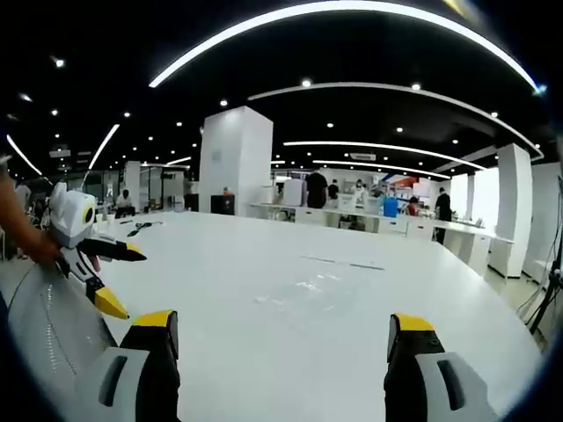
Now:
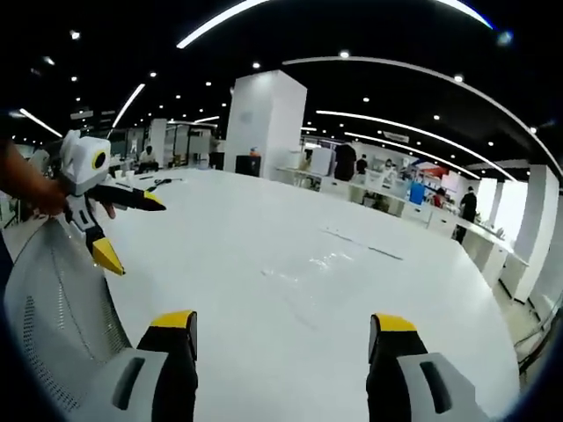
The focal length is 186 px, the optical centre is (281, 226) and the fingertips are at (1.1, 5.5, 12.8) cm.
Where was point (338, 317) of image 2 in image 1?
[334, 330]
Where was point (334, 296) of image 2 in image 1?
[327, 312]
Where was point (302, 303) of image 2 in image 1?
[297, 322]
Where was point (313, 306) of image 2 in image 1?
[309, 323]
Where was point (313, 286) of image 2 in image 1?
[305, 306]
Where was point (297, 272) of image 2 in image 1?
[287, 296]
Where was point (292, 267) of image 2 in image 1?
[281, 293]
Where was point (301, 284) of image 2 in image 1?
[292, 307]
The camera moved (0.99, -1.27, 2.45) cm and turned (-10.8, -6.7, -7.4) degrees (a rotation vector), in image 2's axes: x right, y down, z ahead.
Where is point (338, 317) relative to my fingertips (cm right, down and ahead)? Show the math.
Same point in image 1: (334, 330)
Lens distortion: too large to triangulate
Estimated depth ≈ 26.2 cm
Right of the camera ≈ 9.0 cm
Down from the camera ≈ 14.6 cm
Offset = (right, down, depth) - fingertips = (9.0, 14.6, 26.2) - (1.1, 5.5, 12.8) = (7.9, 9.1, 13.4) cm
Is that point where the fingertips would close? no
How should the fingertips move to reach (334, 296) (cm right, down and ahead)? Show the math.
Same point in image 1: (327, 312)
Lens distortion: too large to triangulate
Estimated depth ≈ 31.0 cm
Right of the camera ≈ 9.6 cm
Down from the camera ≈ 12.7 cm
Offset = (right, down, depth) - fingertips = (9.6, 12.7, 31.0) - (1.1, 5.5, 12.8) = (8.5, 7.2, 18.2) cm
Is that point where the fingertips would close? no
